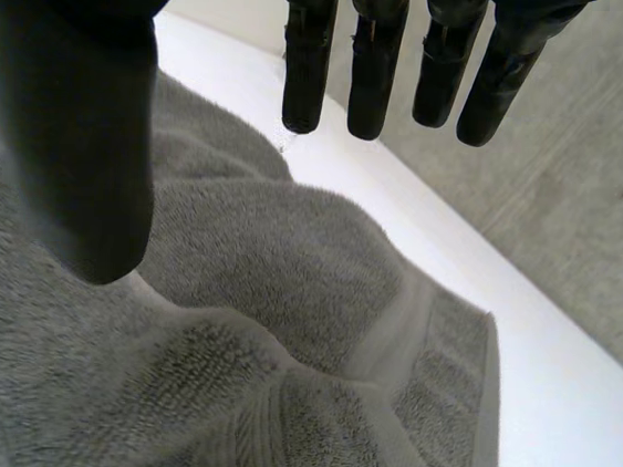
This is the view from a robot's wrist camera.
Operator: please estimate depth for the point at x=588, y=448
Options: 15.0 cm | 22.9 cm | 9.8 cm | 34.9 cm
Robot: 34.9 cm
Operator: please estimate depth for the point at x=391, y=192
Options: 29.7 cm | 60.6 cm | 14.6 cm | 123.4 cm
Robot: 60.6 cm
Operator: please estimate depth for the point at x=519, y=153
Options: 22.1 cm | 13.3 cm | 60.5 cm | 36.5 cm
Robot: 60.5 cm
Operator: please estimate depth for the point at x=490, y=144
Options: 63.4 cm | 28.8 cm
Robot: 63.4 cm
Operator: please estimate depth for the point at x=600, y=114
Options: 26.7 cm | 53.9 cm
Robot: 53.9 cm
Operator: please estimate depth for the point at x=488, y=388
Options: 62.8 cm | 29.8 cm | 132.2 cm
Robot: 29.8 cm
